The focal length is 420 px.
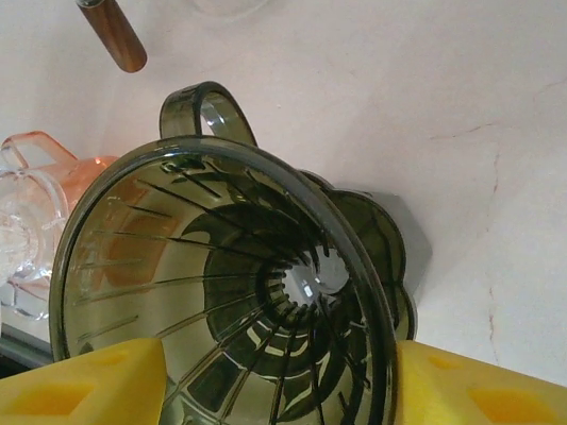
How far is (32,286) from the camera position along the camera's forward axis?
0.252 metres

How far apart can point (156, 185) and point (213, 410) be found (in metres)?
0.070

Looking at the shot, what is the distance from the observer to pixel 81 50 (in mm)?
351

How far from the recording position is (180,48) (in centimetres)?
31.0

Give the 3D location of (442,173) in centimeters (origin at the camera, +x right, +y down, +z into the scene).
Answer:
(9.1, -2.2, 24.1)

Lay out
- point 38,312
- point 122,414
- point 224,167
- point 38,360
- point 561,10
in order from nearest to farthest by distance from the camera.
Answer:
point 122,414 < point 224,167 < point 561,10 < point 38,312 < point 38,360

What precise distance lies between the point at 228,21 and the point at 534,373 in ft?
0.949

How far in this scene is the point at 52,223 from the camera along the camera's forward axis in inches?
9.49

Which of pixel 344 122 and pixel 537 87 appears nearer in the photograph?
pixel 537 87

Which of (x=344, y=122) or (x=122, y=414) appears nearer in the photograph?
(x=122, y=414)

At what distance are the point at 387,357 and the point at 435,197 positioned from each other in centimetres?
17.8

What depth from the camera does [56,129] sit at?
36.6cm

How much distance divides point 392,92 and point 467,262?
0.354 ft

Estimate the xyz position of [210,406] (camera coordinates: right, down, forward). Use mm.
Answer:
(-23, 60, 127)

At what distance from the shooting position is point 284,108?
27.8 centimetres

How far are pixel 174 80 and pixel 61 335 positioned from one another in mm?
235

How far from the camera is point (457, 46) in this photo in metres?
0.236

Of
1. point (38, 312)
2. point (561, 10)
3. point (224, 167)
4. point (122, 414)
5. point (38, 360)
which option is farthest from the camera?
point (38, 360)

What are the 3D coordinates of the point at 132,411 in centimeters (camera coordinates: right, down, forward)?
(-2.7, 3.6, 7.4)

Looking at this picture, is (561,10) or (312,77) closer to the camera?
(561,10)

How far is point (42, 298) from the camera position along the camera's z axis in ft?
0.829

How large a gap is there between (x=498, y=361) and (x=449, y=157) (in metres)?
0.116

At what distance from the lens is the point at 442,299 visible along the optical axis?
0.798 ft
